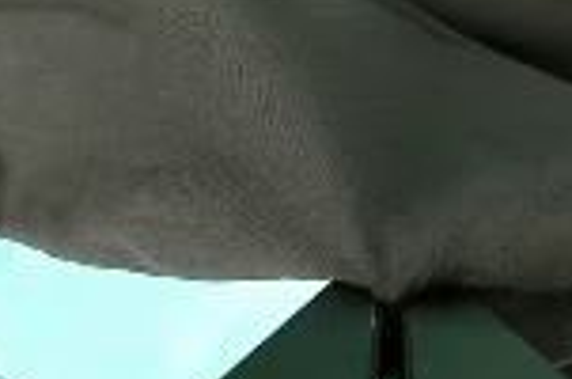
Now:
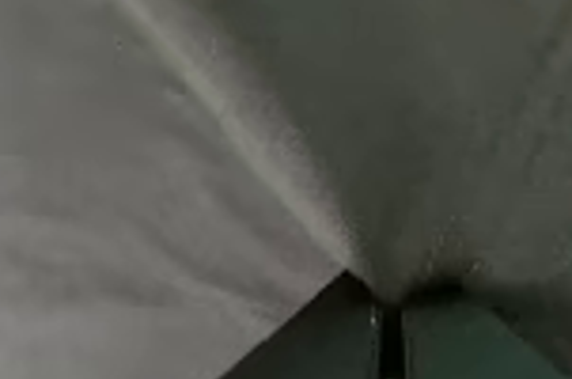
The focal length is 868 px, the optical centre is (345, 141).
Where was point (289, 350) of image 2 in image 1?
on the gripper
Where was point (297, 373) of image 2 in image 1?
on the gripper
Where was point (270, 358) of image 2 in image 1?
on the gripper
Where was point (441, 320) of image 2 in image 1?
on the gripper
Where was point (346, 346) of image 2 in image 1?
on the gripper
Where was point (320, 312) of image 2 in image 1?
on the gripper
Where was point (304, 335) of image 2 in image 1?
on the gripper
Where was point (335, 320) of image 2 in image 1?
on the gripper
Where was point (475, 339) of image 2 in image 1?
on the gripper
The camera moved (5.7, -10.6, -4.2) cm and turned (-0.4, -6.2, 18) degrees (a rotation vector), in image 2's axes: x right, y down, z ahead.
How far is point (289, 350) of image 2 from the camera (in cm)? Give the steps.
Same point in image 1: it moves with the camera, so can't triangulate
Estimated depth ~ 12.1 cm
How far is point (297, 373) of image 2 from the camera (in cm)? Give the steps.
Same point in image 1: it moves with the camera, so can't triangulate
Estimated depth ~ 11.3 cm
